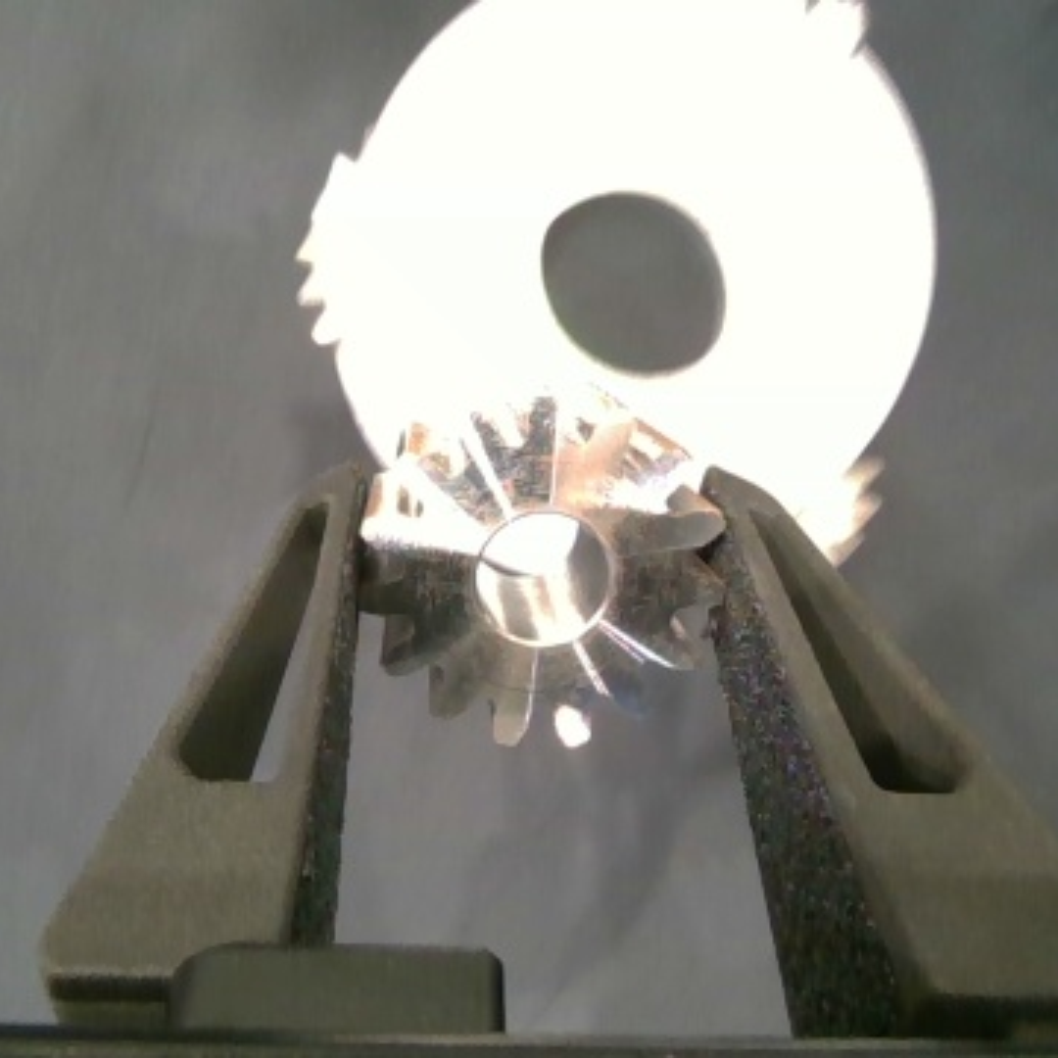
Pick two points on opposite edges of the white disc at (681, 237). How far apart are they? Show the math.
True span ≈ 14.8 cm
Edge pixels: (326, 195), (933, 268)
Span in the image = √((933 - 326)² + (268 - 195)²) = 611 px
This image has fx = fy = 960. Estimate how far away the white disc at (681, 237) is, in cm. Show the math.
Distance = focal length · true span / span in the image = 960 · 14.8 / 611 = 23.3 cm
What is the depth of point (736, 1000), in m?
0.263
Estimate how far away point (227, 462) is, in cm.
23.1
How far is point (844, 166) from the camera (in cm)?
22.6
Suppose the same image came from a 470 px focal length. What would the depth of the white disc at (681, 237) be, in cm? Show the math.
Distance = focal length · true span / span in the image = 470 · 14.8 / 611 = 11.4 cm
